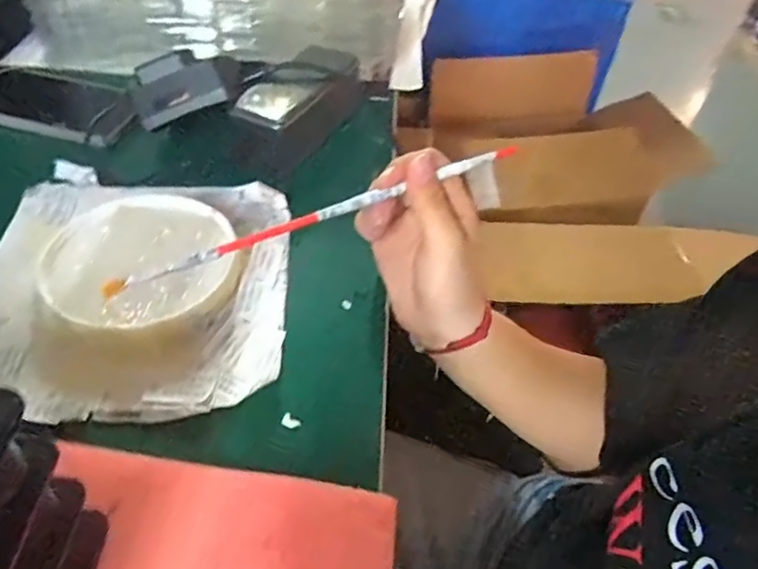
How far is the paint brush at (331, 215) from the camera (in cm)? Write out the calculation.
Edges: (101, 293), (514, 149)
Actual size parallel to the image plane ≈ 24.6 cm
Size in pixels = √((514 - 101)² + (293 - 149)²) = 437 px
Focal length ≈ 580 px
Depth = focal length × actual size / size in pixels = 580 × 24.6 / 437 = 32.6 cm
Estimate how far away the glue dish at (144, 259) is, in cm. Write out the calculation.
Edges: (38, 297), (232, 228)
Actual size parallel to the image plane ≈ 13.3 cm
Size in pixels = √((232 - 38)² + (297 - 228)²) = 206 px
Depth = focal length × actual size / size in pixels = 580 × 13.3 / 206 = 37.4 cm
